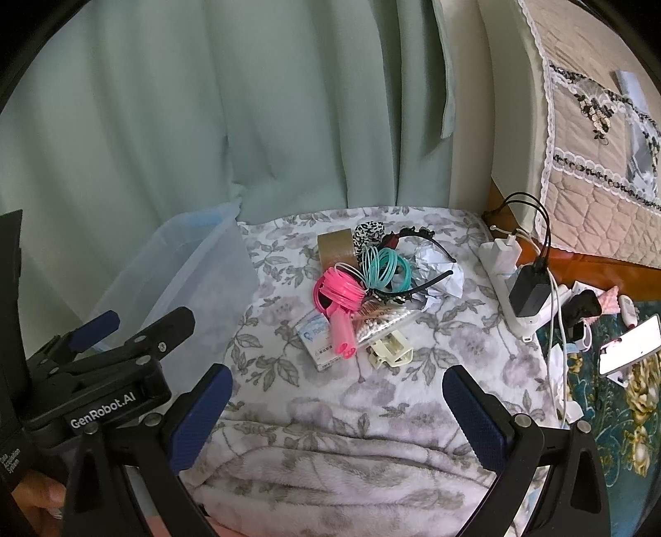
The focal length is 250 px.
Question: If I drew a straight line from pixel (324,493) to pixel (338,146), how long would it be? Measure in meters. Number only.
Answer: 0.571

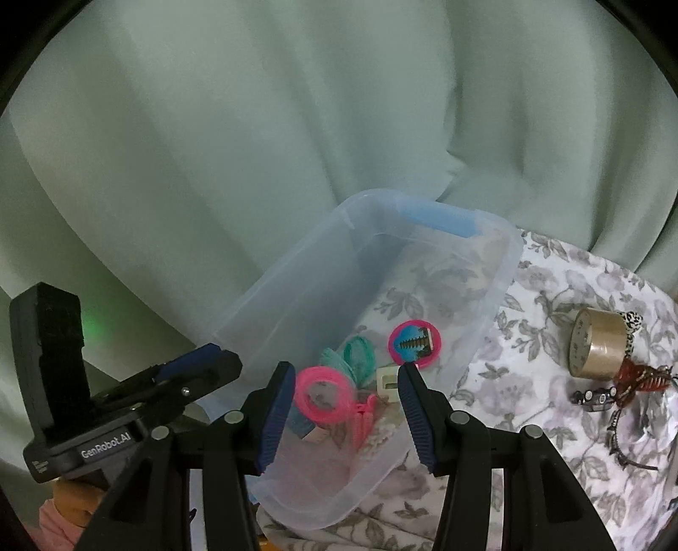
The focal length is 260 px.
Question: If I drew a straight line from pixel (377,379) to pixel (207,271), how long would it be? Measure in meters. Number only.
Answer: 0.227

